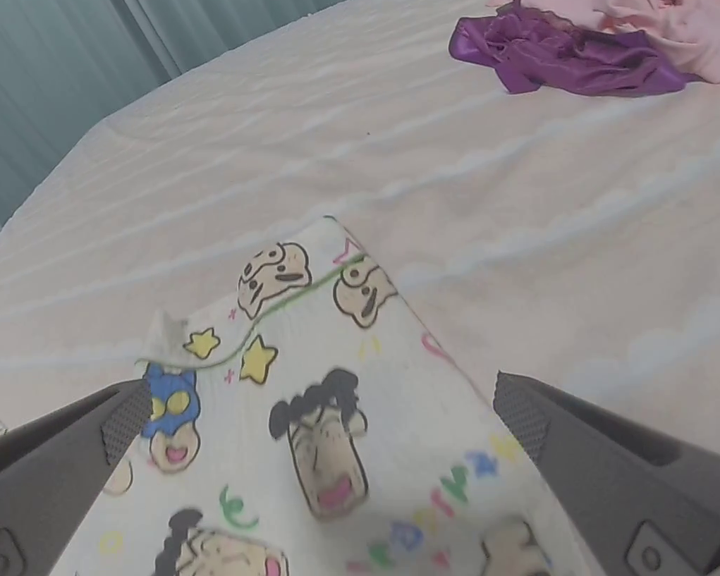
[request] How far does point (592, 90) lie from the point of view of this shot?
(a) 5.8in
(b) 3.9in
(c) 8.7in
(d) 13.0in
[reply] c
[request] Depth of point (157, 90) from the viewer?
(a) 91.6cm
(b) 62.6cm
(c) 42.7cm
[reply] a
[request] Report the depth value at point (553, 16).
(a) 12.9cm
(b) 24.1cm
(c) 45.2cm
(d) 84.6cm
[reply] b
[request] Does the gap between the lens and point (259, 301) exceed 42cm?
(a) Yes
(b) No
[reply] b
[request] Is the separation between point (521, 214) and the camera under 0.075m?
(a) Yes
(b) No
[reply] b
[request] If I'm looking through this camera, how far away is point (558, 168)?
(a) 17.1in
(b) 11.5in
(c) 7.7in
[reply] c
